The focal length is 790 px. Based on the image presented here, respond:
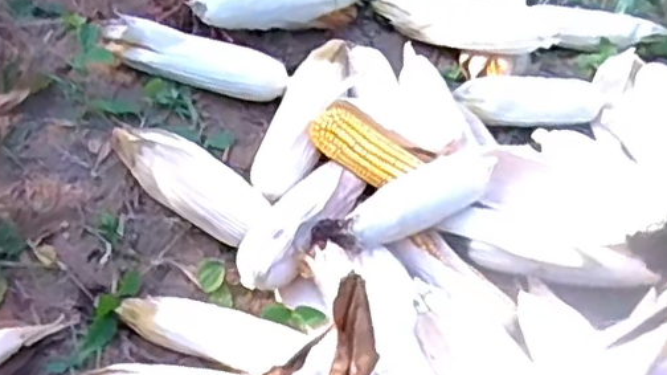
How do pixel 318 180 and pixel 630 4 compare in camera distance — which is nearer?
pixel 318 180

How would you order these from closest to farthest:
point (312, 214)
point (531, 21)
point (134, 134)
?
point (312, 214)
point (134, 134)
point (531, 21)

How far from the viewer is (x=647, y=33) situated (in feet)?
3.51

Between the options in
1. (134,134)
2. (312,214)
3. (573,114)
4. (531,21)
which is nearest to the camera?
(312,214)

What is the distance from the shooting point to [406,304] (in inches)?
28.95

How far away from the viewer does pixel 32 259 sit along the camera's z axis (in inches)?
31.95

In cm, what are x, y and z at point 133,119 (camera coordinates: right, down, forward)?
(-23.6, -7.9, 93.3)

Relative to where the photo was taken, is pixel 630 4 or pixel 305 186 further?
pixel 630 4

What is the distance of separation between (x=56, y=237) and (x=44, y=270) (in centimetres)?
4.2

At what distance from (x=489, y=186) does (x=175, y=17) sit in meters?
0.47

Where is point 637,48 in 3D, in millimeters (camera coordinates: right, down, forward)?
(399, -182, 1051)

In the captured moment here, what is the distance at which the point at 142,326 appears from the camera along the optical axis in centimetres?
75.8

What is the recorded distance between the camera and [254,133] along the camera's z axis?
95.2cm

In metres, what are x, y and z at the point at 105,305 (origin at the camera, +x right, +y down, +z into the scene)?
(-0.224, 0.115, 0.772)

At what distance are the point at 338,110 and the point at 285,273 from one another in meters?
0.20

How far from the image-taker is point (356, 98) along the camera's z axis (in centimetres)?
92.4

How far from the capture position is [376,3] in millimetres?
1048

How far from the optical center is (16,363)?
2.401 ft

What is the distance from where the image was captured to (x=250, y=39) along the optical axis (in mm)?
1040

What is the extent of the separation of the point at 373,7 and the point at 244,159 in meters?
0.28

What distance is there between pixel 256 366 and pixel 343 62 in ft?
1.26

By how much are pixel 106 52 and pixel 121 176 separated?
0.16m

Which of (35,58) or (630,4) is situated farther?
(630,4)
